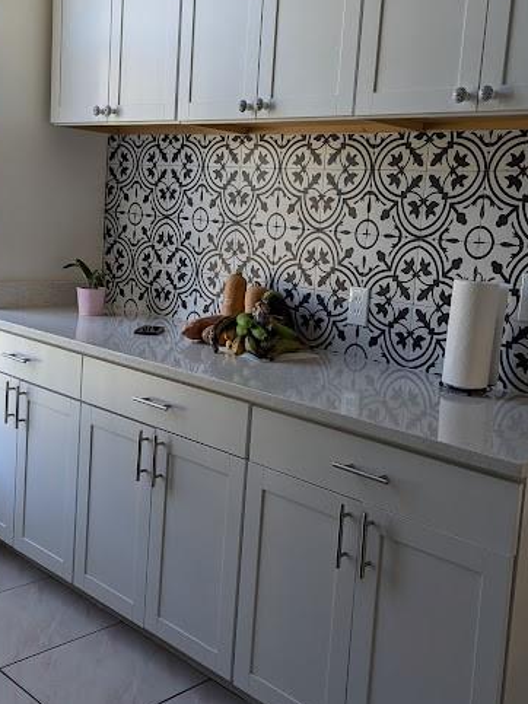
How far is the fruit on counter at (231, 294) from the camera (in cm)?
278.1
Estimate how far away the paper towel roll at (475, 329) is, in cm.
210.0
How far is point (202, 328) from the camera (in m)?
2.686
